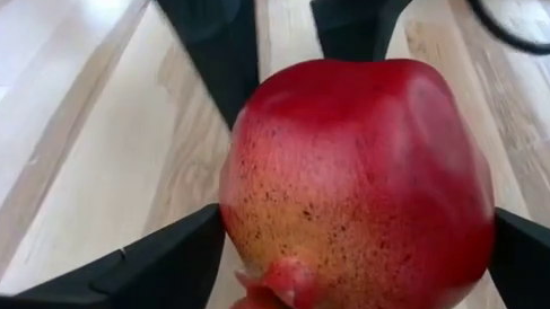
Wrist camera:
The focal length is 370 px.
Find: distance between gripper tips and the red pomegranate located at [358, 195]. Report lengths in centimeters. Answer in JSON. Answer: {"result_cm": 3.3}
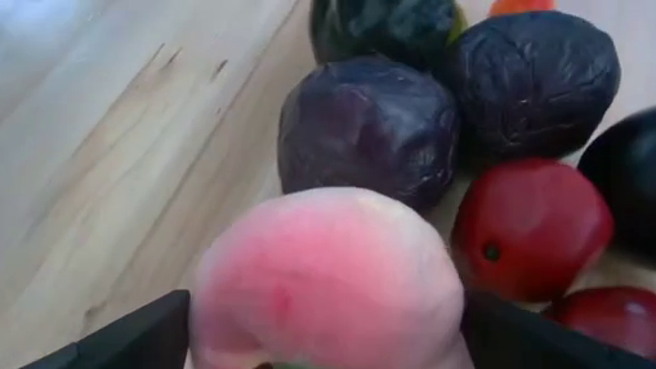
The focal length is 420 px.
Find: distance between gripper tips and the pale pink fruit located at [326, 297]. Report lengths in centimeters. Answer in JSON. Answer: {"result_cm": 2.1}
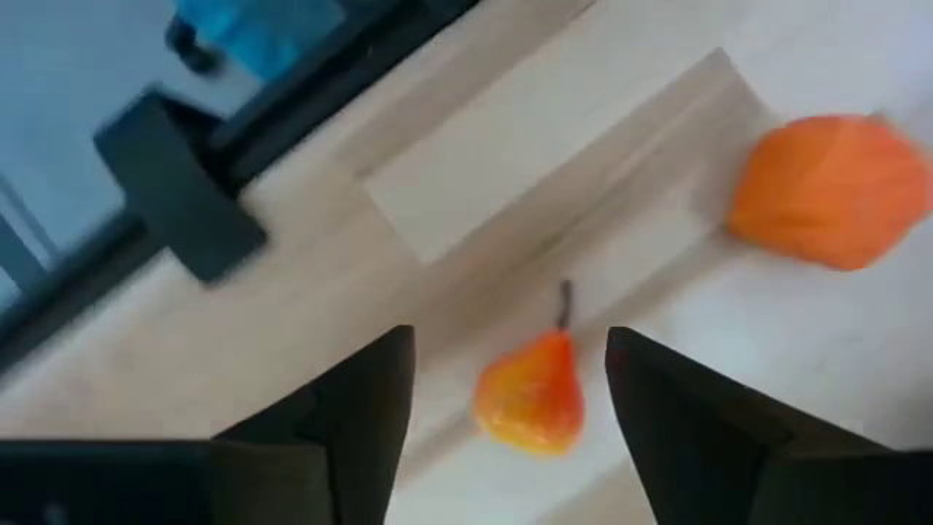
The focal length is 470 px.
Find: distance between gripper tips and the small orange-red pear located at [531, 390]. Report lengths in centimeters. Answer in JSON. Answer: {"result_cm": 2.3}
